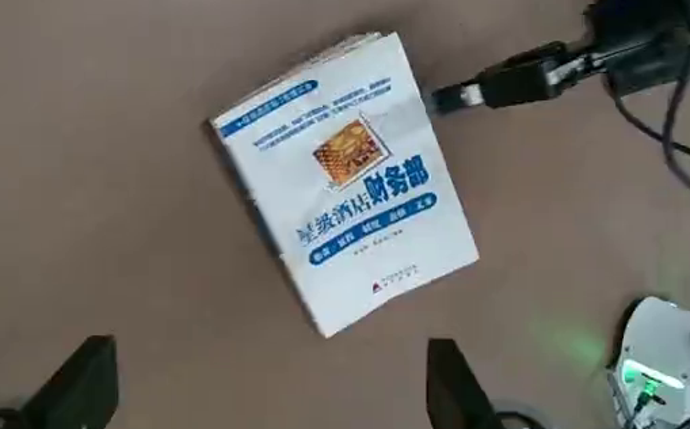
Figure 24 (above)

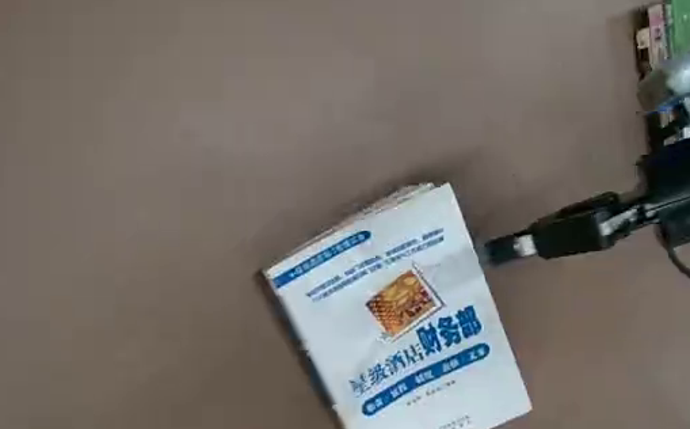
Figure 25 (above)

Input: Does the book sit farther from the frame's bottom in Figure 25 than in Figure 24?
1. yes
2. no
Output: 2.
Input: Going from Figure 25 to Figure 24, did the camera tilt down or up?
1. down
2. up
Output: 1.
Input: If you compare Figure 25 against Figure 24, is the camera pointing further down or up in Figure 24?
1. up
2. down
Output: 2.
